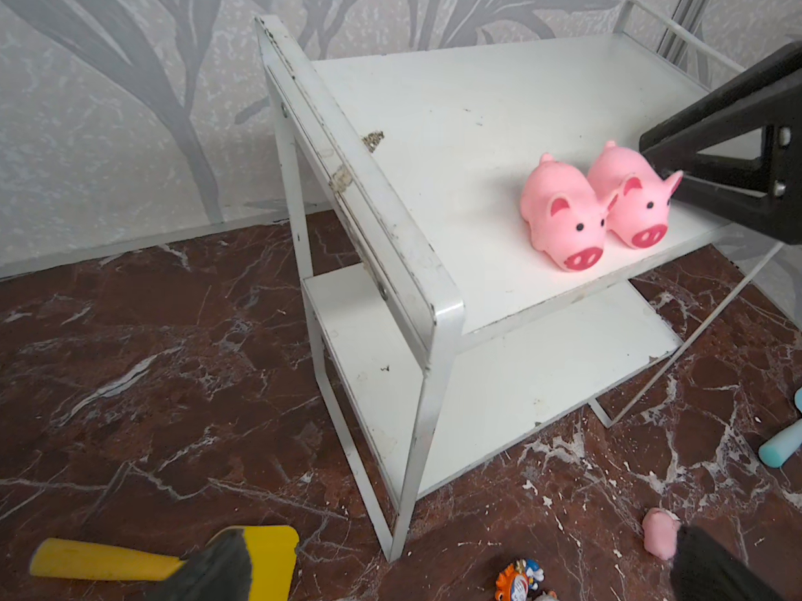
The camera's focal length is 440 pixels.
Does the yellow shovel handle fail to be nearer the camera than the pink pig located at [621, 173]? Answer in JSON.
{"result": "yes"}

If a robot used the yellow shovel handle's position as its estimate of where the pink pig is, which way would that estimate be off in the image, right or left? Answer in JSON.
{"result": "left"}

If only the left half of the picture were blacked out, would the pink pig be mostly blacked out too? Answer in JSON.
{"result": "no"}

